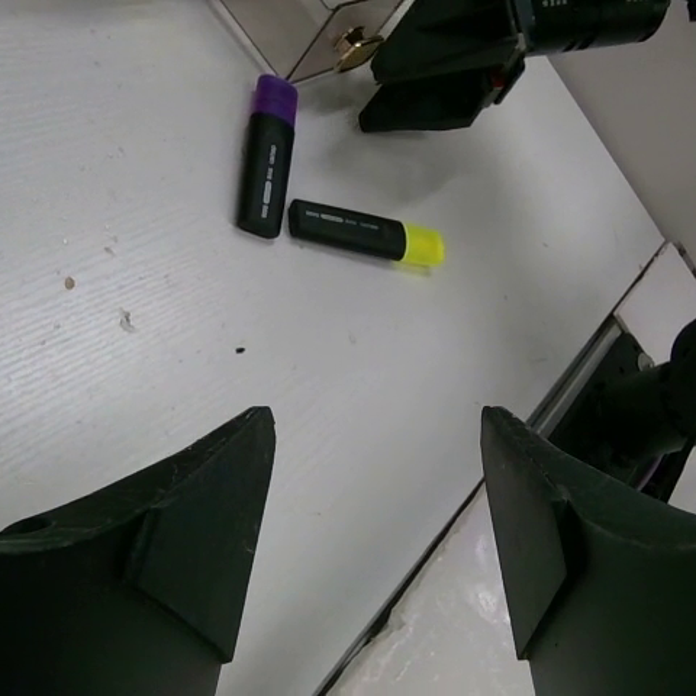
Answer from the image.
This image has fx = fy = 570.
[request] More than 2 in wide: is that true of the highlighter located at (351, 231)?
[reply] Nope.
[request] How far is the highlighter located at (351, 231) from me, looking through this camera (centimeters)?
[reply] It's 33.5 cm away.
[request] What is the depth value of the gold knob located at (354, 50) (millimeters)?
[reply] The depth is 351 mm.
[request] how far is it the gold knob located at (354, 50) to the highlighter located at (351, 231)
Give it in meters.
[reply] Just about 0.118 m.
